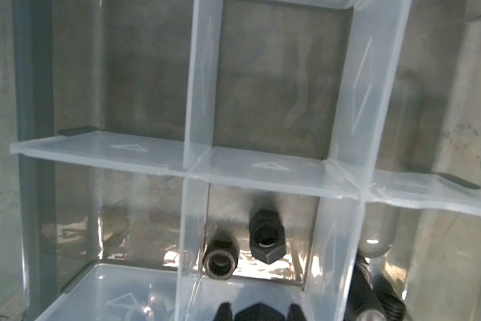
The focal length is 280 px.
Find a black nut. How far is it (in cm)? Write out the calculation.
Location: (268, 234)
Opposite edges: (266, 209), (268, 264)
Apparent size = √((268 - 266)² + (264 - 209)²) = 55 px
Actual size ≈ 2.7 cm
Distance from the camera = focal length × actual size / apparent size = 280 × 2.7 / 55 = 13.7 cm
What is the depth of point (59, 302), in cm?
13.2
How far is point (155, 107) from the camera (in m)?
0.149
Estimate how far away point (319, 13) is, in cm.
13.9
